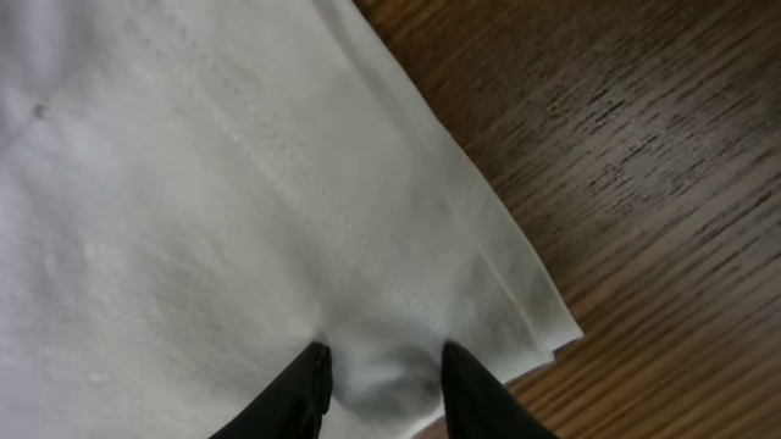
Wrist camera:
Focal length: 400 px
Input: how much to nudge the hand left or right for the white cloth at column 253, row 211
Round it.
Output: 3 cm to the left
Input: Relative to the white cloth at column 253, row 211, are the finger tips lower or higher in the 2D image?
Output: lower
